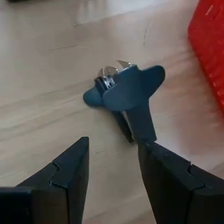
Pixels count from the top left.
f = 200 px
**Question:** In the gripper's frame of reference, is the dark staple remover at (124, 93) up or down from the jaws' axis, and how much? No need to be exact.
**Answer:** Up 3 centimeters.

